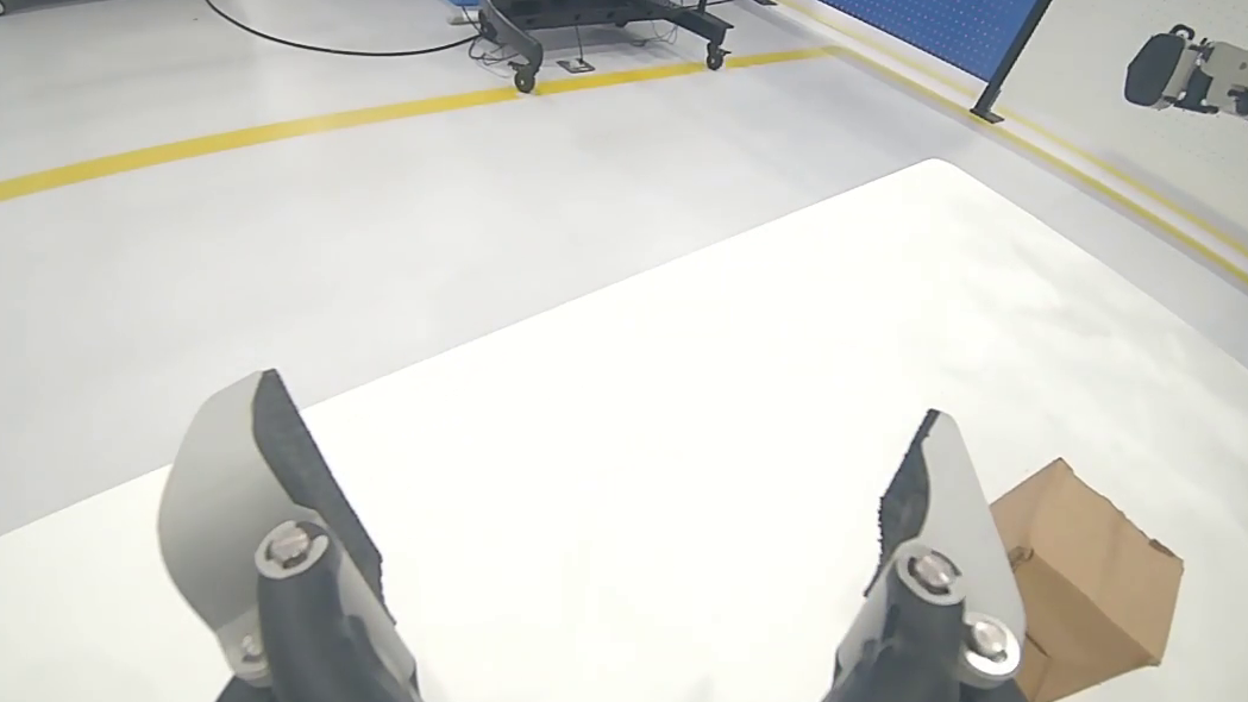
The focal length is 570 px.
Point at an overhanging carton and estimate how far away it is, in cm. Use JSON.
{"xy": [1096, 583], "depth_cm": 25.4}
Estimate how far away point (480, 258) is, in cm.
135.4
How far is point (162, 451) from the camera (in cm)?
87.8
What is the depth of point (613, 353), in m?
0.40
